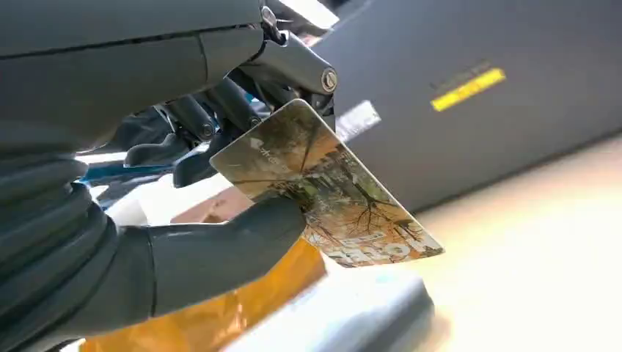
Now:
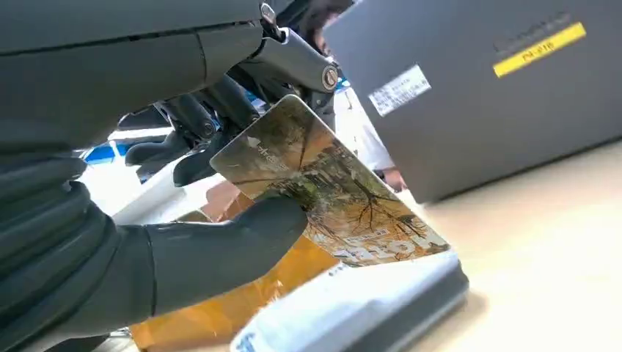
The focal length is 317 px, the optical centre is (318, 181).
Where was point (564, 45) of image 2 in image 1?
[488, 87]
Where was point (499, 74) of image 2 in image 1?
[438, 109]
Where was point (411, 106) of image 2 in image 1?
[365, 136]
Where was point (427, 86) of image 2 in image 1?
[377, 118]
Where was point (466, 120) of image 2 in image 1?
[412, 149]
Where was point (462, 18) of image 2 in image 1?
[404, 61]
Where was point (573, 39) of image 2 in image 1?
[495, 82]
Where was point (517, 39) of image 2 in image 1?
[450, 80]
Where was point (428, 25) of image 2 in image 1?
[375, 65]
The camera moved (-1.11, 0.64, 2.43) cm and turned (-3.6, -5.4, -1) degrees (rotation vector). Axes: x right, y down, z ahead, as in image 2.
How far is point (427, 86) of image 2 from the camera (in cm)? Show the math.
Same point in image 1: (377, 118)
Lens distortion: small
Corrected for the turn = (377, 118) rotated by (3.6, 5.4, 1) degrees = (411, 97)
Shift in x = 411 - 427 = -16 px
Pixels from centre = 411 - 318 = 93 px
Depth = (focal length * move right - pixels from centre * move ahead) / shift = (317 * (-1.11) - 93 * 2.43) / (-16) = (-351.87 - 225.99) / (-16) = -577.86 / (-16) = 36.1 cm
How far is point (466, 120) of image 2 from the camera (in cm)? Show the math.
Same point in image 1: (412, 149)
Lens distortion: small
Corrected for the turn = (412, 149) rotated by (3.6, 5.4, 1) degrees = (447, 129)
Shift in x = 447 - 466 = -19 px
Pixels from centre = 447 - 318 = 129 px
Depth = (focal length * move right - pixels from centre * move ahead) / shift = (317 * (-1.11) - 129 * 2.43) / (-19) = (-351.87 - 313.47) / (-19) = -665.34 / (-19) = 35.0 cm
